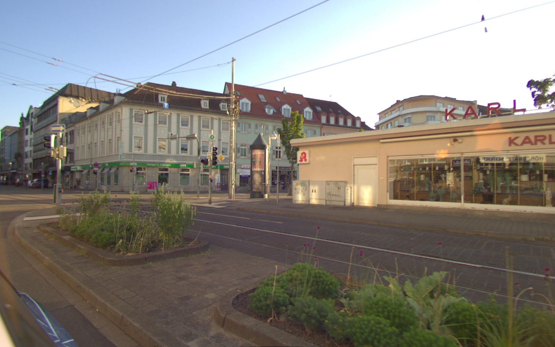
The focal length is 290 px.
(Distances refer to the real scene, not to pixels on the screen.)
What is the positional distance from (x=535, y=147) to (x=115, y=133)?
41.9 metres

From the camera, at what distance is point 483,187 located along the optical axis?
12845mm

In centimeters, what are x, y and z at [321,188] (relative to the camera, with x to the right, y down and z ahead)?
(284, 92, 1716)

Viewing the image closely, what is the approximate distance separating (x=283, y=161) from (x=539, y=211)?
121 feet

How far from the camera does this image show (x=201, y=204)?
56.3ft

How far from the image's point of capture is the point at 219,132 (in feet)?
140

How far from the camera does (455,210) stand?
42.4ft

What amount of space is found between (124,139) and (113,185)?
20.8 feet

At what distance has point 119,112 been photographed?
38328mm

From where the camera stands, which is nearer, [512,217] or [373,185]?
[512,217]

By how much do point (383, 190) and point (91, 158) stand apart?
45.3 metres

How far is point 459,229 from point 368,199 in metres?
7.42

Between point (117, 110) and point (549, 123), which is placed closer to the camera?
point (549, 123)

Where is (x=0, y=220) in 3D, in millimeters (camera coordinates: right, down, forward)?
(-9544, 1616, 10075)

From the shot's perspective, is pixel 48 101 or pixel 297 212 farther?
pixel 48 101

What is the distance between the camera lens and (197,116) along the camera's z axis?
41219mm

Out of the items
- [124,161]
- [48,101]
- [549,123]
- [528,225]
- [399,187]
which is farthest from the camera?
[48,101]

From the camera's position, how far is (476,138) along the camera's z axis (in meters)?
12.5

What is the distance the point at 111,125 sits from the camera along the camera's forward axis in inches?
1568

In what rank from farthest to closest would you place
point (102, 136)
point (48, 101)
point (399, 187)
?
point (48, 101) > point (102, 136) > point (399, 187)

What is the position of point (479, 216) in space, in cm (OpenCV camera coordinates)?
(840, 175, 1175)

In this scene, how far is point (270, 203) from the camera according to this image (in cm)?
1816

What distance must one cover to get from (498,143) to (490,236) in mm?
6244
